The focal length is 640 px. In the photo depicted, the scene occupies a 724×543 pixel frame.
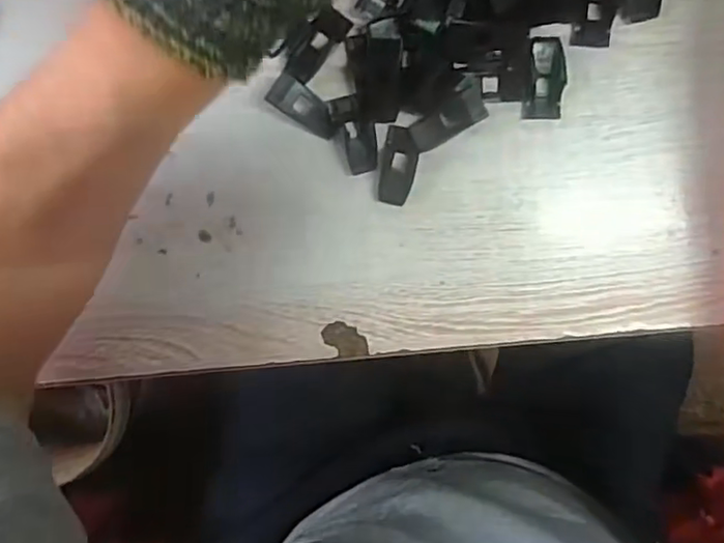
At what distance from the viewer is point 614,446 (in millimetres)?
678

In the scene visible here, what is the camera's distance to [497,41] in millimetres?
333

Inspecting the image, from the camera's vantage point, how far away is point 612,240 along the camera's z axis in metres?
0.352

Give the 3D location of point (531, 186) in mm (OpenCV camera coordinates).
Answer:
(93, -47, 351)

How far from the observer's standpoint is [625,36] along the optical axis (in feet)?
1.113

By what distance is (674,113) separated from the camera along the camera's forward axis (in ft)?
1.125

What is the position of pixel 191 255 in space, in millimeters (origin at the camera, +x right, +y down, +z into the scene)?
(-96, -9, 360)

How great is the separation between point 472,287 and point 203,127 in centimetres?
17.3

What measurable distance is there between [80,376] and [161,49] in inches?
7.82

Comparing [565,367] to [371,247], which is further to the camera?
[565,367]

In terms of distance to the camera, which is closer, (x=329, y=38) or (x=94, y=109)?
(x=94, y=109)

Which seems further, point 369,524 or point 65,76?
point 369,524

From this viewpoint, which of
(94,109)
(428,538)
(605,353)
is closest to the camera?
(94,109)

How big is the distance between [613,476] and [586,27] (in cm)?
50.6

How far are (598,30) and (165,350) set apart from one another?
29.3cm

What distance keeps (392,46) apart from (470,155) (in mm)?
72

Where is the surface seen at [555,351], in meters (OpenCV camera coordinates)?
(0.213, 0.089, 0.707)

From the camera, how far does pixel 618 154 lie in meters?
0.347

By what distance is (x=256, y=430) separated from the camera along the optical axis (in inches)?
22.47

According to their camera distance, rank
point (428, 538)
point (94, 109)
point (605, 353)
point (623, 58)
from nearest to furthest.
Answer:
point (94, 109) < point (623, 58) < point (428, 538) < point (605, 353)

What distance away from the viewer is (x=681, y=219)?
34.8 centimetres

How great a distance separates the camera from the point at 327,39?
1.130 ft

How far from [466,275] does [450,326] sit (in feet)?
0.100
